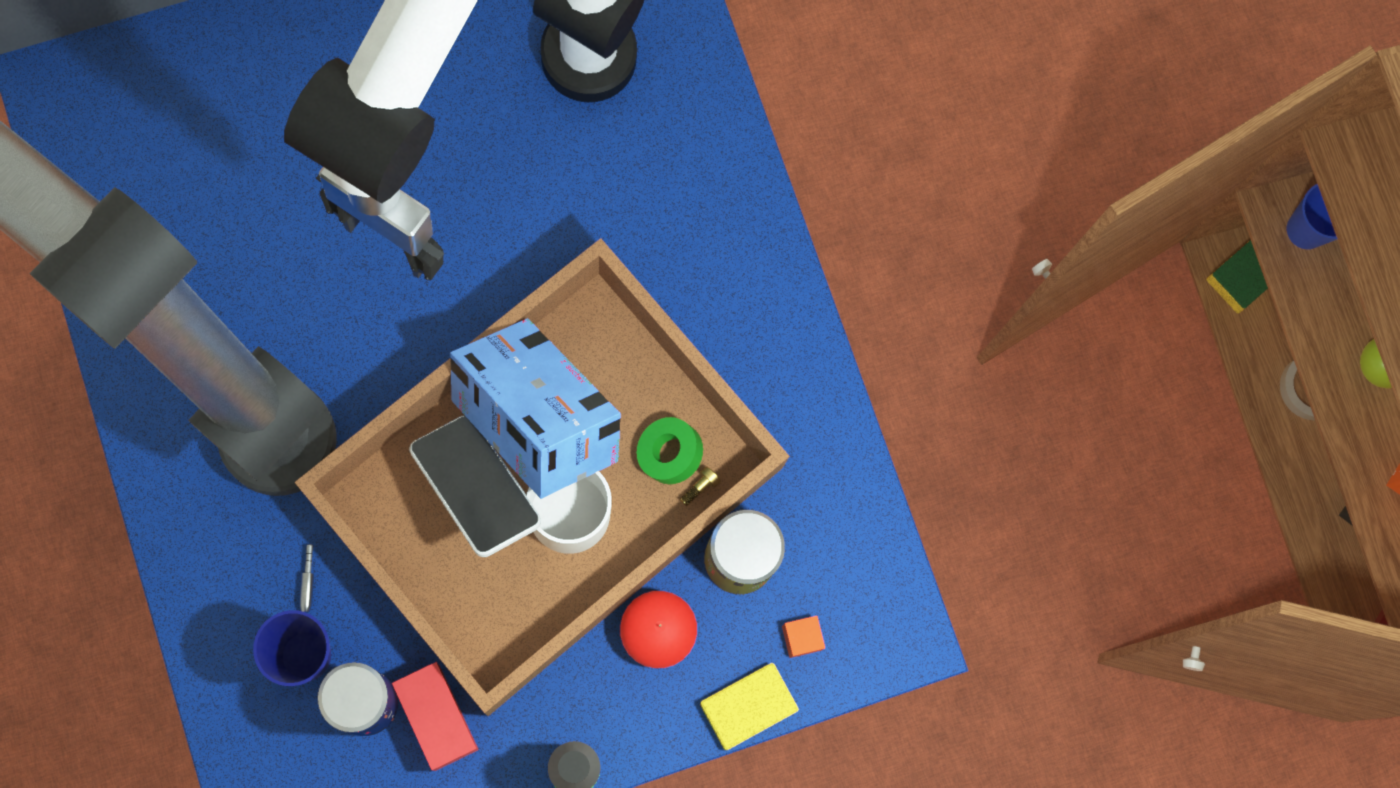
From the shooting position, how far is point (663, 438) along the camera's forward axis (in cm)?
204.6

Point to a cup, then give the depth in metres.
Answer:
(292, 648), 1.997 metres

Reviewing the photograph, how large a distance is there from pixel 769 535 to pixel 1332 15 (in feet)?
5.449

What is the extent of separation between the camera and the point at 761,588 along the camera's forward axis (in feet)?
6.699

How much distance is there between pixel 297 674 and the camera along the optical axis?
199.2 centimetres

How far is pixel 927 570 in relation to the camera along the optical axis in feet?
6.745

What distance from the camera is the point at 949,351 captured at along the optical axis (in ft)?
9.673

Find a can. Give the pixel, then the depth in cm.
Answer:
(357, 699), 187.4 cm

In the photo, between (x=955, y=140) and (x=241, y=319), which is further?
(x=955, y=140)

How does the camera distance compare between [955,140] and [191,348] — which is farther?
[955,140]

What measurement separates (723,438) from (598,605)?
0.779ft

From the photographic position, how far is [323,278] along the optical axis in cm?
208.2

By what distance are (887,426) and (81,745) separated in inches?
49.07

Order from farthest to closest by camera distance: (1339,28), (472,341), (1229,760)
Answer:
(1339,28)
(1229,760)
(472,341)

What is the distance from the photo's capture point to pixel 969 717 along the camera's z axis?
2.837 m

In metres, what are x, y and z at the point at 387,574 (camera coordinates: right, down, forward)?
(-0.311, 0.180, 1.947)

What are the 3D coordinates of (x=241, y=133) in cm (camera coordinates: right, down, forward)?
(-49.5, -28.1, 211.0)

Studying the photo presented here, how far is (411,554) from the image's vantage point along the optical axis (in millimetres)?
2025

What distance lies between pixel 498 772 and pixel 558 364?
42.0cm
